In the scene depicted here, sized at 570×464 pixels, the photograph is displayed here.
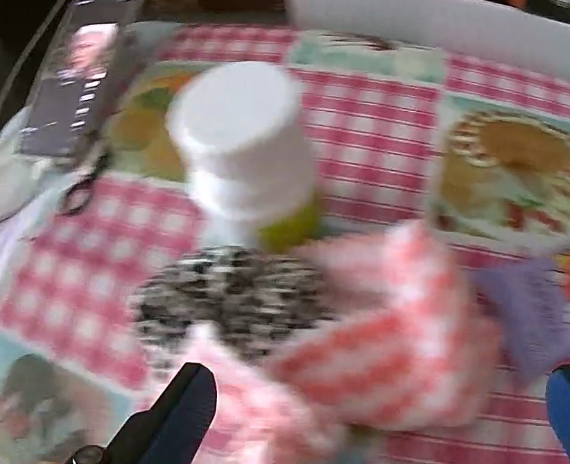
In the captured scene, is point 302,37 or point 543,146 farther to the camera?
point 302,37

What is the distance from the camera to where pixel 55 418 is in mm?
195

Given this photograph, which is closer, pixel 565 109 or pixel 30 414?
pixel 30 414

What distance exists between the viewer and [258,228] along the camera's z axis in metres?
0.181

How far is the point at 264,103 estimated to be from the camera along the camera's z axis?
0.497ft

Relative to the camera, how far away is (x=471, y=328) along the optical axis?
0.155 metres

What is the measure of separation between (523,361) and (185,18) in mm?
586

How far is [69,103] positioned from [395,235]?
0.276m

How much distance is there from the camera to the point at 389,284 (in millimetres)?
186

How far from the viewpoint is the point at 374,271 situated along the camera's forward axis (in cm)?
18.8

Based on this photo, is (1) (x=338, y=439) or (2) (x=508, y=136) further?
(2) (x=508, y=136)

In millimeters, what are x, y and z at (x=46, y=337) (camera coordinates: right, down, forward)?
(-145, 58, 220)

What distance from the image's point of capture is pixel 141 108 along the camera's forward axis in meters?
0.311

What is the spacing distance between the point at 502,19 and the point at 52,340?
0.407m

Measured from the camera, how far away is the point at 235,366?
14.0cm

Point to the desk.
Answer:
(381, 121)

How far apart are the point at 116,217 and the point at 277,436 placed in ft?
0.598

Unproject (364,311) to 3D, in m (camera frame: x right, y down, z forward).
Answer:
(0.034, 0.034, 0.180)
